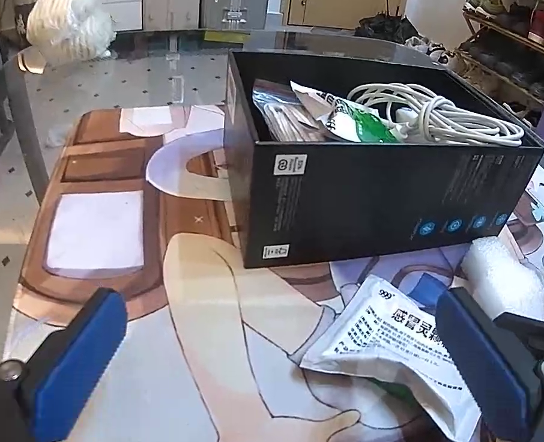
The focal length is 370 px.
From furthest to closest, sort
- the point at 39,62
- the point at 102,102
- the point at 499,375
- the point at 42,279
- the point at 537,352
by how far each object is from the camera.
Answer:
the point at 39,62 > the point at 102,102 > the point at 42,279 > the point at 537,352 > the point at 499,375

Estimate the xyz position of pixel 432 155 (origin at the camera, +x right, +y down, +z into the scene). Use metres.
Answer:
(0.075, -0.029, 0.159)

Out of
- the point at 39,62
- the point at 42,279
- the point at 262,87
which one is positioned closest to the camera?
the point at 42,279

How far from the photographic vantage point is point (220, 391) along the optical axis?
5.47 inches

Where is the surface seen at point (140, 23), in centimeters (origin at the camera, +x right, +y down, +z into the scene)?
(-68.8, -99.1, 160.6)

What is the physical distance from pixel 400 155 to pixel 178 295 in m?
0.122

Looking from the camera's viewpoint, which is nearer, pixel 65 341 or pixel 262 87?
pixel 65 341

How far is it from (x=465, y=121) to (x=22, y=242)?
0.277m

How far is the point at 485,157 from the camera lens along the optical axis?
0.167 meters

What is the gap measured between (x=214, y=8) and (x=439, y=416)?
1919 millimetres

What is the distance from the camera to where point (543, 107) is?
1.190 meters

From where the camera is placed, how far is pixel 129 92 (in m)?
0.331

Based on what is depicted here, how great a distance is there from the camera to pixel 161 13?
1593mm

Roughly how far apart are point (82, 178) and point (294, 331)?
169mm

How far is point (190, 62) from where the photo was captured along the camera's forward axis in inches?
16.01

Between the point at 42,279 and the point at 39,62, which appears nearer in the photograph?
the point at 42,279

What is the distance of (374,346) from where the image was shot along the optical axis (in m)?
0.151

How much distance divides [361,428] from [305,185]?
0.106 meters

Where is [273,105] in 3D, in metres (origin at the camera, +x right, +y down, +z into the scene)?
(0.001, -0.074, 0.231)

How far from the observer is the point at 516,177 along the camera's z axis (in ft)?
0.606

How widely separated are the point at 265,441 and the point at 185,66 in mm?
389

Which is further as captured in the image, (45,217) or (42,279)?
(45,217)

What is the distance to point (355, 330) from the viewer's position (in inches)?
6.21
